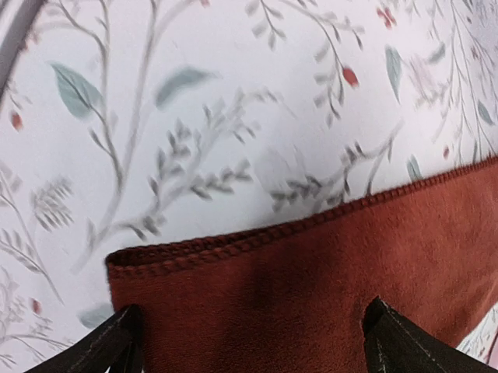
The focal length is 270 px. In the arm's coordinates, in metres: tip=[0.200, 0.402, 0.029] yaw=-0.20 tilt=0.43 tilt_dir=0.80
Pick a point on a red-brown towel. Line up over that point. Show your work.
Red-brown towel: at (272, 299)
Going straight down, the gripper lands at: (245, 303)
Offset right in the image ≈ 0.012 m
Offset up in the image ≈ 0.000 m
Image right, in the arm's axes = (cos(yaw), sin(yaw)) = (cos(-0.20), sin(-0.20)) = (0.980, -0.199)
Image up, in the arm's axes = (-sin(yaw), cos(yaw)) = (0.199, 0.980)
Move = offset right × image right + offset up × image up = 0.012 × (0.980, -0.199) + 0.000 × (0.199, 0.980) = (0.012, -0.002) m
Target = tip + move = (0.200, 0.402) + (0.012, -0.002) = (0.212, 0.400) m
Distance to move = √(0.012² + (-0.002)²) = 0.012 m
Lined up before moving (within 0.02 m)? 0.012 < 0.02, so yes
